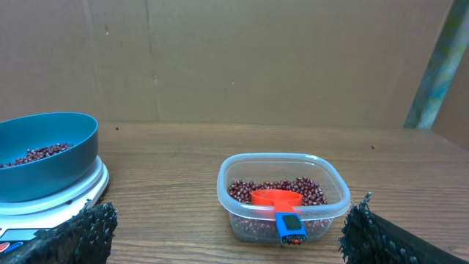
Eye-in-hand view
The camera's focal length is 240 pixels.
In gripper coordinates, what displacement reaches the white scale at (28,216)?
The gripper should go 25.6 cm left, 14.9 cm down and 15.0 cm forward.
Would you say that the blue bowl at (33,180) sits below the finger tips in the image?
No.
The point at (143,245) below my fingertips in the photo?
Yes.
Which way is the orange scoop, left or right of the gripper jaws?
I'd say right.
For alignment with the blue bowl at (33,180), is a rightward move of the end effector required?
no
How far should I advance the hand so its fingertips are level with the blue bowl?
15.5 cm forward.
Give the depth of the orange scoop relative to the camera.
The orange scoop sits about 28.7 cm away.
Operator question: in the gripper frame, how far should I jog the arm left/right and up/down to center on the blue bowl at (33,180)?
In the end effector's frame, pointing the fingers straight at the blue bowl at (33,180) calls for a shift of 23.6 cm left and 9.7 cm down.
